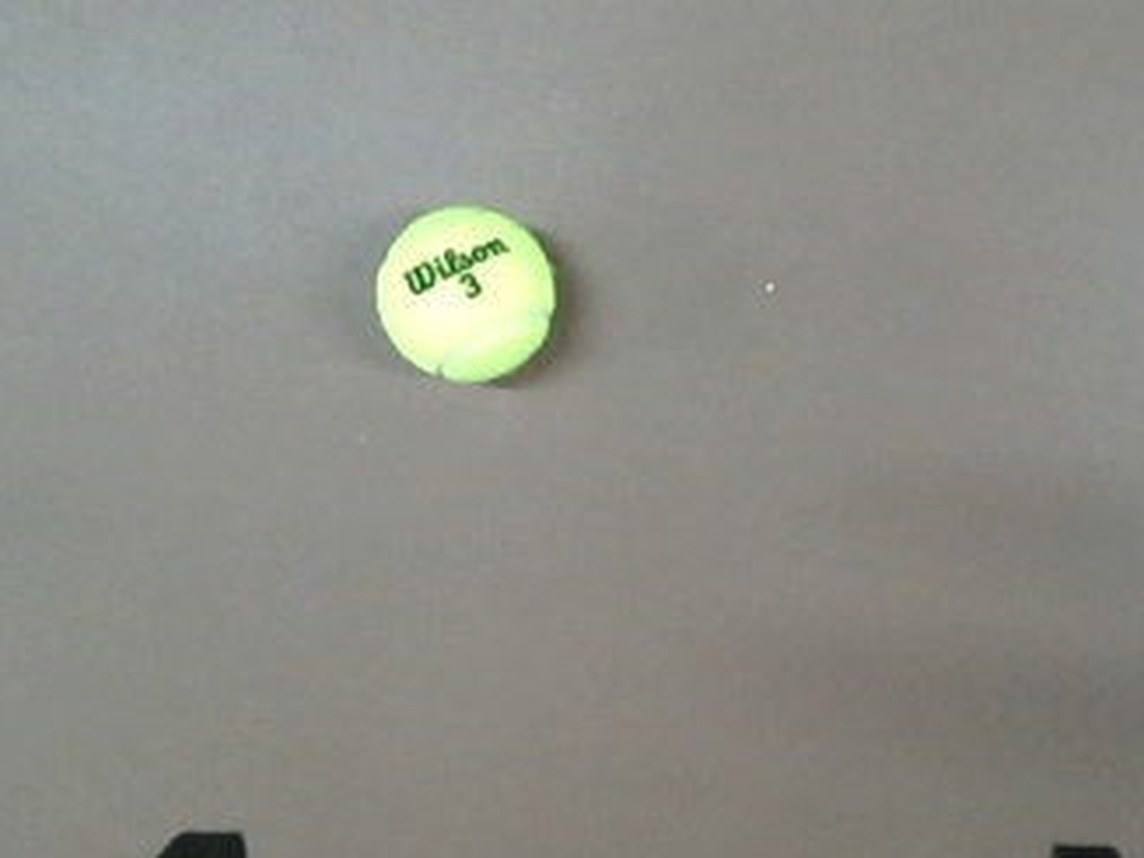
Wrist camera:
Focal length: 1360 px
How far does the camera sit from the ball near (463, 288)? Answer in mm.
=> About 510 millimetres
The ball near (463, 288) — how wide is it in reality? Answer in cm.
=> About 6.6 centimetres
